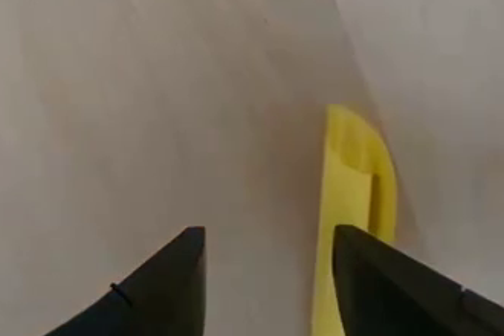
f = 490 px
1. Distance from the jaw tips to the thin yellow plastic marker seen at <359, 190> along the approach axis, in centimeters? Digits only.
1.0
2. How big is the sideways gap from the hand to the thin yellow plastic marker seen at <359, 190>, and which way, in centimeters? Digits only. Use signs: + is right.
+2.2
